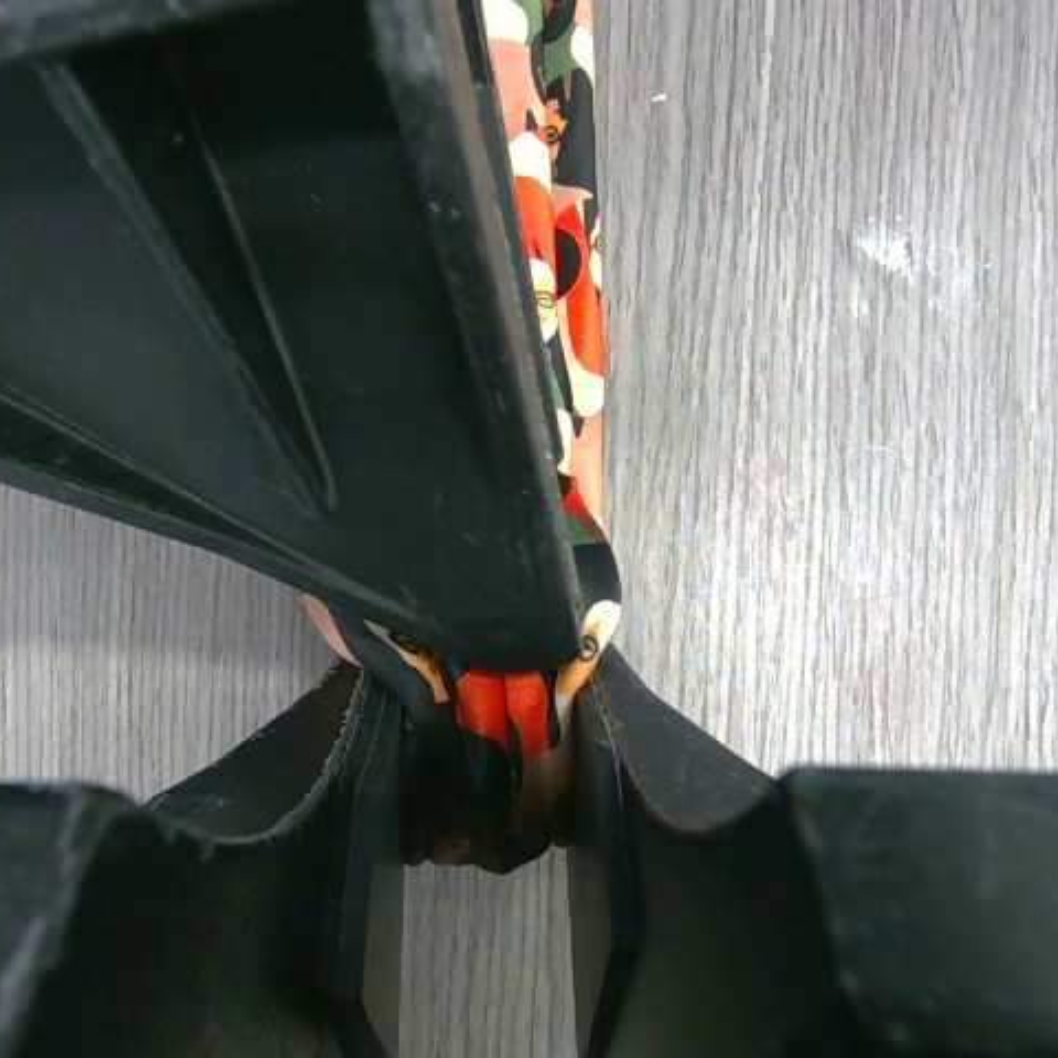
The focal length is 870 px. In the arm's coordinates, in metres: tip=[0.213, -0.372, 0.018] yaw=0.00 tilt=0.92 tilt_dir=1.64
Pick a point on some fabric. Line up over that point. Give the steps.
Fabric: at (488, 732)
Going straight down, the gripper lands at: (487, 639)
Error right in the image: about 0.003 m
Error up in the image: about -0.009 m
Image right, in the arm's axes = (cos(yaw), sin(yaw)) = (cos(0.00), sin(0.00)) = (1.000, 0.000)
Image up, in the arm's axes = (-sin(yaw), cos(yaw)) = (0.000, 1.000)
Move = error right * image right + error up * image up = 0.003 * (1.000, 0.000) + (-0.009) * (0.000, 1.000) = (0.003, -0.009) m
Goal = tip + move = (0.213, -0.372) + (0.003, -0.009) = (0.216, -0.381) m
Length of the move = sqrt(0.003^2 + (-0.009)^2) = 0.009 m
Lined up already (within 0.02 m)? 0.009 < 0.02, so yes
